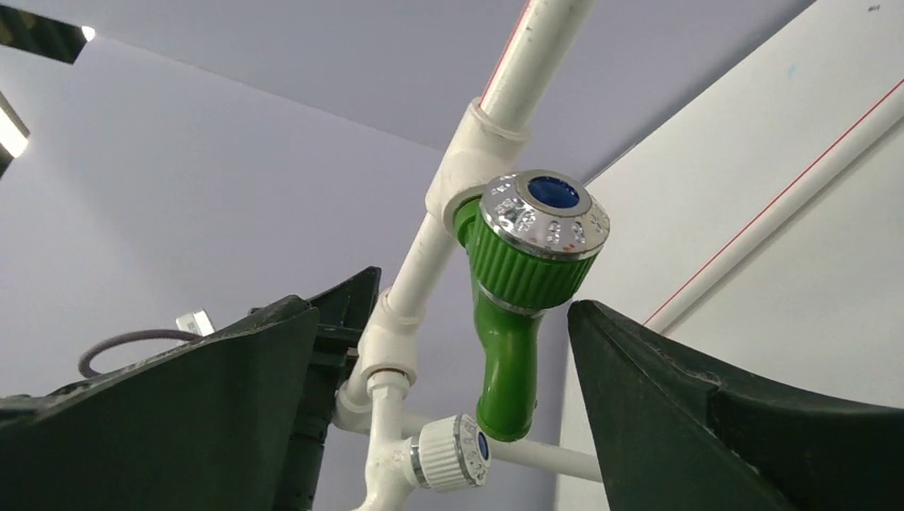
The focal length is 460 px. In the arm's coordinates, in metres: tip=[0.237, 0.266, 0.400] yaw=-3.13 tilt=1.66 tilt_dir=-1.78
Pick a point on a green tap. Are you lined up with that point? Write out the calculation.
Green tap: at (510, 330)
Spot straight below the gripper: (491, 325)
Gap right in the picture: about 0.003 m
Gap up in the picture: about -0.003 m
Picture right, in the arm's axes = (cos(yaw), sin(yaw)) = (cos(-3.13), sin(-3.13)) = (-1.000, -0.012)
Picture up, in the arm's axes = (-sin(yaw), cos(yaw)) = (0.012, -1.000)
Move = gap right * picture right + gap up * picture up = 0.003 * (-1.000, -0.012) + (-0.003) * (0.012, -1.000) = (-0.003, 0.003) m
Goal = tip + move = (0.237, 0.266) + (-0.003, 0.003) = (0.234, 0.269) m
Distance to move = sqrt((-0.003)^2 + 0.003^2) = 0.004 m
Lined up (within 0.02 m)? 0.004 < 0.02, so yes
